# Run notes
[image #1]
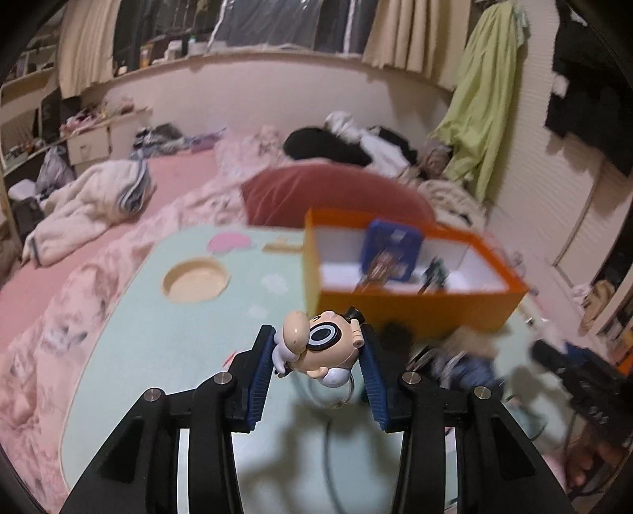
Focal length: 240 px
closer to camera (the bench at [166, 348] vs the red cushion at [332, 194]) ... bench
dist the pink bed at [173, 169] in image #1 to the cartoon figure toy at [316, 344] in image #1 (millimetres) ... 1148
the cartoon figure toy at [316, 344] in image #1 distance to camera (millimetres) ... 98
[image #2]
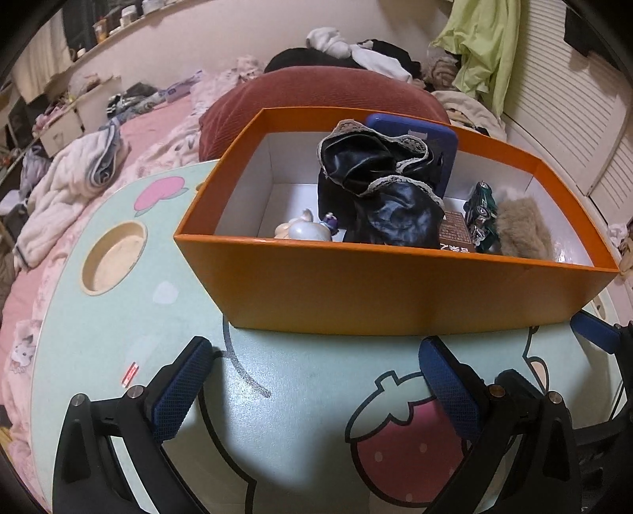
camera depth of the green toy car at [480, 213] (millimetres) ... 142
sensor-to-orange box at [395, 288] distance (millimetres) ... 82
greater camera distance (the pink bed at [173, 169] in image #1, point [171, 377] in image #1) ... pink bed at [173, 169] in image #1
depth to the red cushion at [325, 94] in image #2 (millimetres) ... 213
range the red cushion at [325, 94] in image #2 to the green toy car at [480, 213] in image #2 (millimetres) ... 196
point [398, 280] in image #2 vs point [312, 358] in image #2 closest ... point [398, 280] in image #2
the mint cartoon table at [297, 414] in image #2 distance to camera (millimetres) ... 94
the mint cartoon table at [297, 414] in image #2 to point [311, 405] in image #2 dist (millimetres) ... 8
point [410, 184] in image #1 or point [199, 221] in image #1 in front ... point [199, 221] in image #1
